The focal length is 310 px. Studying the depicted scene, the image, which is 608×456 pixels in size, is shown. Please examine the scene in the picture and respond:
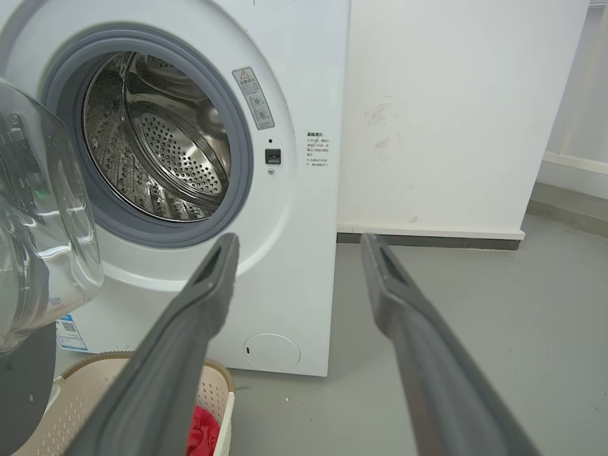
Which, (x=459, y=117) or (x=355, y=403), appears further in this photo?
(x=459, y=117)

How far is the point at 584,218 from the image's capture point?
4.144 ft

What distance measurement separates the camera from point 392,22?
834 mm

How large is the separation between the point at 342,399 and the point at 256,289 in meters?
0.302

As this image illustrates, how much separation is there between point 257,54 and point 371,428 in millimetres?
652

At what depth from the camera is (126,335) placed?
64.1cm

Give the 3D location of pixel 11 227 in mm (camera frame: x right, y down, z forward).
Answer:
(-262, 0, 267)

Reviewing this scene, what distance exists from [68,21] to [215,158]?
1.543ft

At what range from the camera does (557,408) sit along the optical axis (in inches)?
24.52

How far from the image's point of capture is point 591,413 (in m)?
0.609

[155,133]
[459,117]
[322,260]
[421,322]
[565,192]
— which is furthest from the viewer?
[565,192]

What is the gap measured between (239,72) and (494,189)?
37.15 inches

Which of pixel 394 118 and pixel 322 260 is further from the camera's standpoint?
pixel 394 118

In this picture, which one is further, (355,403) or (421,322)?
(355,403)

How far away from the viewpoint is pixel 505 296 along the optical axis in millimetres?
919

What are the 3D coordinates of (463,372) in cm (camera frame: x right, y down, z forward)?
(3.3, 3.0, 6.6)

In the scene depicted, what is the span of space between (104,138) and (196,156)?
218 millimetres

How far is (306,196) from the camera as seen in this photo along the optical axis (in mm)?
461

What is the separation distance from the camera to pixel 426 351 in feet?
0.239

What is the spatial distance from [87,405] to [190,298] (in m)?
0.627

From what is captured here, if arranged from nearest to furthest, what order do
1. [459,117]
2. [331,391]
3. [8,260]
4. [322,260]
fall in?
[8,260], [322,260], [331,391], [459,117]

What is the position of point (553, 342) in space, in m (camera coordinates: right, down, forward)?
(0.606, 0.278, 0.770)

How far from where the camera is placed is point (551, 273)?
1.015 meters
